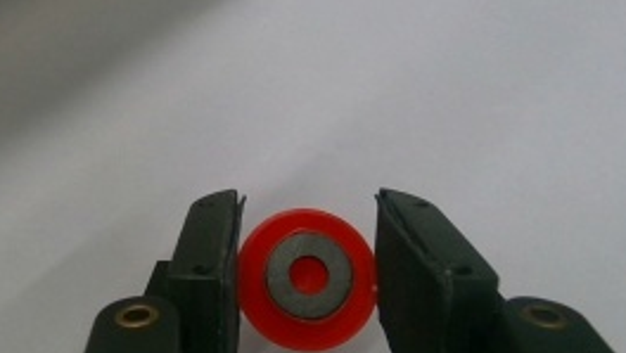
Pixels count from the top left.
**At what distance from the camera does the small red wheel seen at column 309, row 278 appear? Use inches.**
roughly 3.6 inches

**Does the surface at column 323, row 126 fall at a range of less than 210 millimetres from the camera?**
yes

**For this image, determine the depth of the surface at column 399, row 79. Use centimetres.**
roughly 17.5 centimetres

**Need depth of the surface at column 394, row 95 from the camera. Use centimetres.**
roughly 17.1 centimetres

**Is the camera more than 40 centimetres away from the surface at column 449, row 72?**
no

